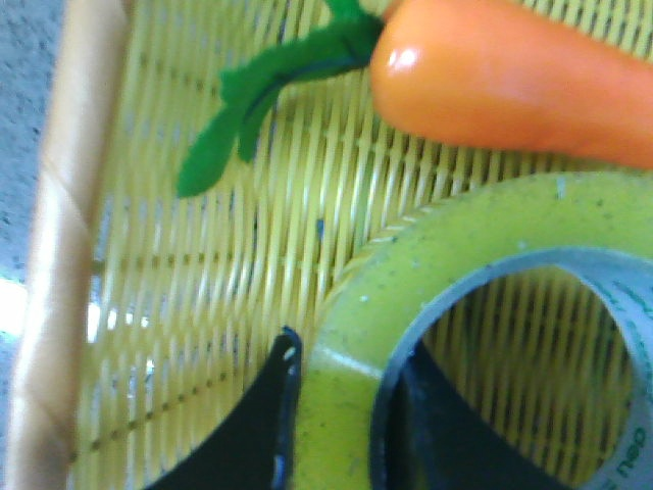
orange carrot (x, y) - [510, 83]
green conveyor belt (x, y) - not in frame
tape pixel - [439, 265]
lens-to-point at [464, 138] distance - 158 mm
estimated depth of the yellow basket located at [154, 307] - 133 mm
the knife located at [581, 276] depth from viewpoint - no knife in this image
